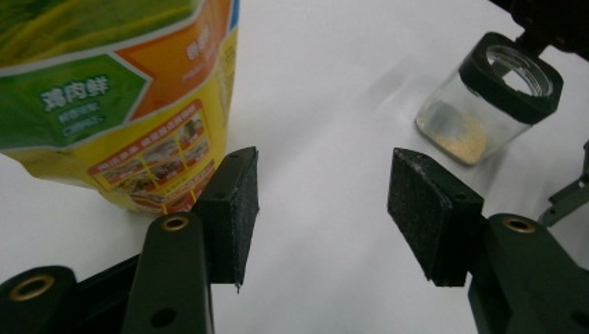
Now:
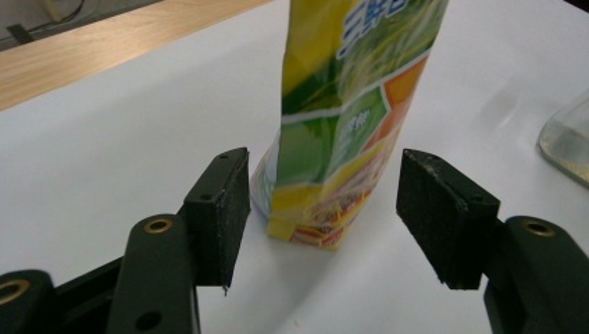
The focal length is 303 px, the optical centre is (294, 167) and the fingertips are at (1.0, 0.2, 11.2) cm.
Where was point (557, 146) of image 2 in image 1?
[433, 122]
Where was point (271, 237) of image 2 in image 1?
[129, 211]
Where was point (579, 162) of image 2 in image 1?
[448, 135]
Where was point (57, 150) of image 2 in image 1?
out of view
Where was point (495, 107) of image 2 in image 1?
[382, 86]
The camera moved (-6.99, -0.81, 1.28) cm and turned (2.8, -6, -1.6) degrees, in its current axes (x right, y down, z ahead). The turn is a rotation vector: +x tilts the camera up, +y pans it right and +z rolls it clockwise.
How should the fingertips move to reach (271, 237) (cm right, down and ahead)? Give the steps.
Match in image 1: (129, 211)
Lens distortion: small
Without the rotation = (129, 211) rotated by (-2.8, 6, 1.6) degrees = (166, 220)
Shift in x = 166 − 271 = -105 px
Pixels from centre = 166 − 294 = -128 px
Depth = (focal length × move right − pixels from centre × move ahead) ÷ shift = (303 × (-6.99) − (-128) × 1.28) ÷ (-105) = (-2117.97 − (-163.84)) ÷ (-105) = -1954.13 ÷ (-105) = 18.6 cm
Right of the camera = (x − centre x) × depth ÷ focal length = (271 − 294) × 18.6 ÷ 303 = -1.4 cm
Down from the camera = (y − centre y) × depth ÷ focal length = (237 − 167) × 18.6 ÷ 303 = 4.3 cm
From the fingertips = (right, down, depth) − fingertips = (-1.4, 4.3, 18.6) − (1.0, 0.2, 11.2) = (-2.4, 4.1, 7.4) cm
Between the fingers? no
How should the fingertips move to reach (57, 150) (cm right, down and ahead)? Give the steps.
Match in image 1: out of view, so can't triangulate
Estimated depth ≈ 19.8 cm
Right of the camera ≈ -15.7 cm
Down from the camera ≈ -1.1 cm
From the fingertips = (right, down, depth) − fingertips = (-15.7, -1.1, 19.8) − (1.0, 0.2, 11.2) = (-16.7, -1.3, 8.6) cm
Between the fingers? no
